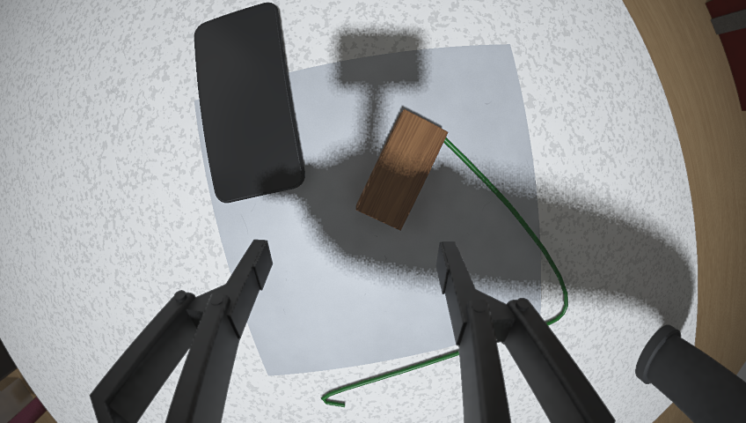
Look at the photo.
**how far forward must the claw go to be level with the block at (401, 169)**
3.7 inches

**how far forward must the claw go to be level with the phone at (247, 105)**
4.7 inches

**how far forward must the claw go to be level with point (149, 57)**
5.6 inches

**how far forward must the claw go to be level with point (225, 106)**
4.7 inches

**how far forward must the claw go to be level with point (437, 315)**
2.9 inches

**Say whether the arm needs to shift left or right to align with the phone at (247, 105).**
Left

